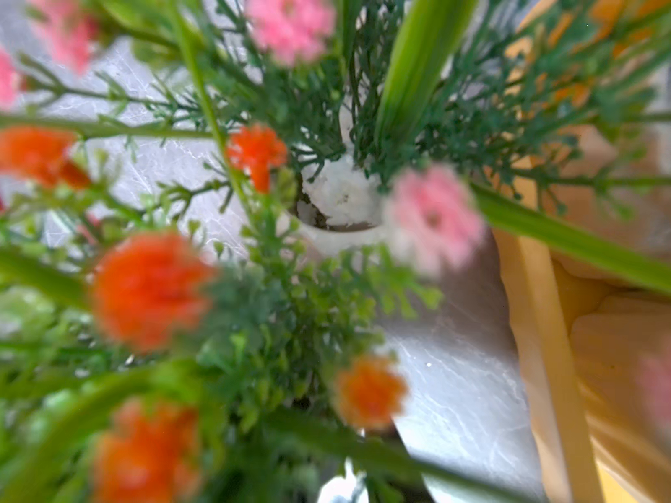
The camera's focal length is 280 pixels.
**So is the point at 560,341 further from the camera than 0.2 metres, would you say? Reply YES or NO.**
NO

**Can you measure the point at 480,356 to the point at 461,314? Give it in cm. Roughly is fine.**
2 centimetres

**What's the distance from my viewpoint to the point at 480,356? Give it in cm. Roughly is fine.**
16 centimetres

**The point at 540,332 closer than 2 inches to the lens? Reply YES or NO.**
NO

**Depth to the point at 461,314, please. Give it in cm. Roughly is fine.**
16 centimetres

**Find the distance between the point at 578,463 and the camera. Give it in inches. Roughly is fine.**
3 inches

